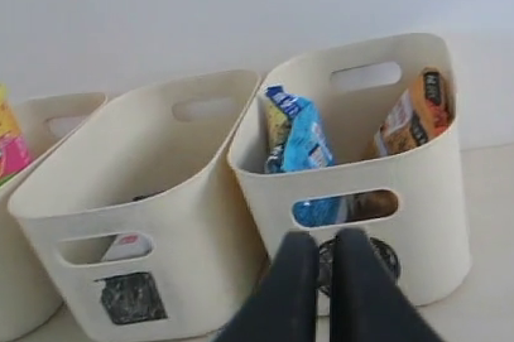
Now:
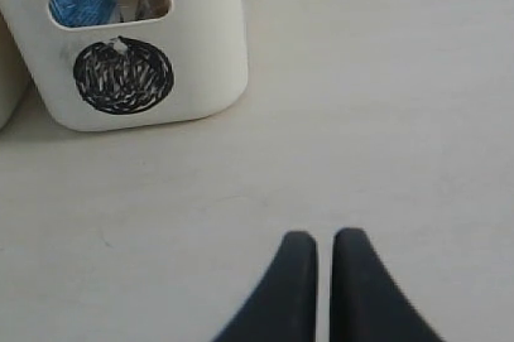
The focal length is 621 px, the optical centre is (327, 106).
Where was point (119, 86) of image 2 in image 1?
hidden
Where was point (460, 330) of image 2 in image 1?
out of view
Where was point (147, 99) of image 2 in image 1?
hidden
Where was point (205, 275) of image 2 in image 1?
out of view
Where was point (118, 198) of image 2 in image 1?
out of view
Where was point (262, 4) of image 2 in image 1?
[473, 159]
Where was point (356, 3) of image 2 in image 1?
out of view
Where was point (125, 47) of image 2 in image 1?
hidden
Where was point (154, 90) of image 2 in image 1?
hidden
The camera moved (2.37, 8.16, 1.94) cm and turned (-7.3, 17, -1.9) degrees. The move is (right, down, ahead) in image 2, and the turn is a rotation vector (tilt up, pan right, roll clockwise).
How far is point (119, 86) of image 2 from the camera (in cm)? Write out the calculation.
Match in image 1: hidden, so can't triangulate
Estimated depth ≈ 45.4 cm
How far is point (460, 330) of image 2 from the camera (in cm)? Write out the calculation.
Match in image 1: out of view, so can't triangulate
Estimated depth ≈ 31.3 cm
